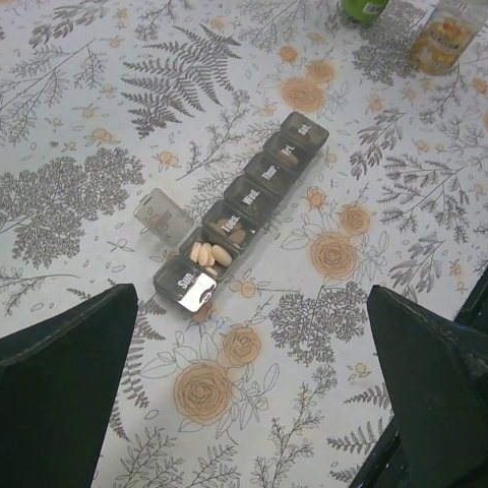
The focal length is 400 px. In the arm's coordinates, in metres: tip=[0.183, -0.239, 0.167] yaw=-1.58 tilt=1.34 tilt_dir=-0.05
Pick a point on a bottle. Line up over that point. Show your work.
Bottle: pixel (458, 20)
Going straight down, the gripper lands at: (216, 365)
Offset right in the image ≈ 0.215 m
Offset up in the image ≈ 0.325 m
Image right, in the arm's axes = (cos(yaw), sin(yaw)) = (cos(-1.58), sin(-1.58)) = (-0.009, -1.000)
Image up, in the arm's axes = (-sin(yaw), cos(yaw)) = (1.000, -0.009)
Move = offset right × image right + offset up × image up = 0.215 × (-0.009, -1.000) + 0.325 × (1.000, -0.009) = (0.323, -0.218) m
Target = tip + move = (0.183, -0.239) + (0.323, -0.218) = (0.506, -0.457) m
Distance to move = √(0.323² + (-0.218)²) = 0.390 m
Lined up before the move (within 0.02 m)? 0.390 ≥ 0.02, so no
